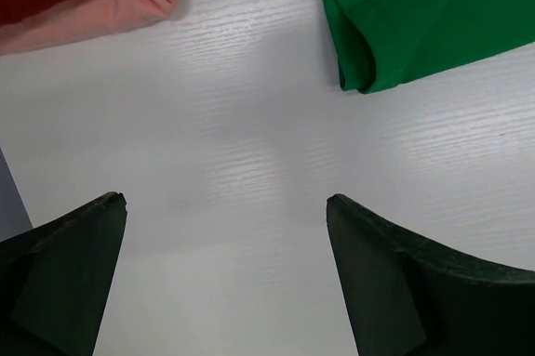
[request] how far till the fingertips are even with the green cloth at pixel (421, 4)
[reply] 11.5 cm
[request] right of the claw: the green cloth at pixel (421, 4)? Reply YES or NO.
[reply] YES
